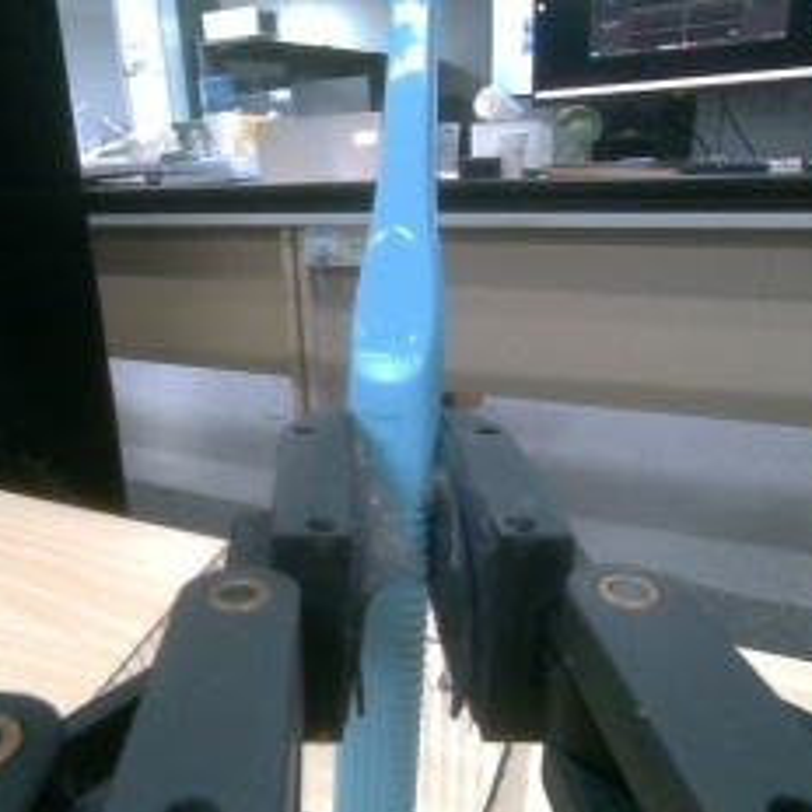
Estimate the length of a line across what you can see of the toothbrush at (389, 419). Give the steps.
Real span ≈ 1.1 cm
Opposite edges: (356, 418), (440, 421)
Span in pixels = √((440 − 356)² + (421 − 418)²) = 84 px
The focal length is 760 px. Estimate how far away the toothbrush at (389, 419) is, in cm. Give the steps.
Depth = focal length × real span ÷ span in pixels = 760 × 1.1 ÷ 84 = 10.0 cm
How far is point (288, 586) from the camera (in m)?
0.071
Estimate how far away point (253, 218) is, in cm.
119.0
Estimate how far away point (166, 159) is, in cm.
185.1
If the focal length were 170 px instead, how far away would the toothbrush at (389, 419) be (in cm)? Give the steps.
Depth = focal length × real span ÷ span in pixels = 170 × 1.1 ÷ 84 = 2.2 cm
